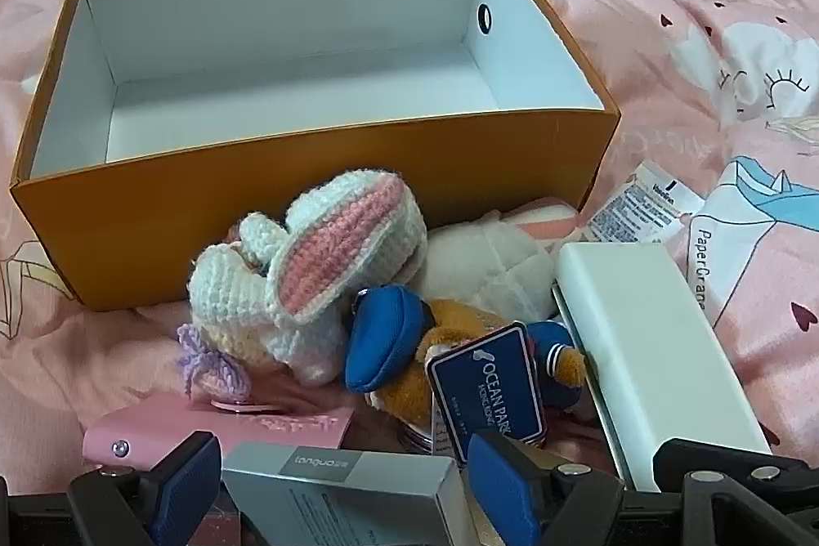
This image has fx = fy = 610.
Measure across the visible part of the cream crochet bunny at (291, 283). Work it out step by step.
True size ≈ 10.1 cm
Opposite edges: (236, 358), (377, 171)
Size in pixels = √((377 − 236)² + (358 − 171)²) = 234 px
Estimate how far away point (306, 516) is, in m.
0.189
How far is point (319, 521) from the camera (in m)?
0.188
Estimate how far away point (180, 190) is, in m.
0.272
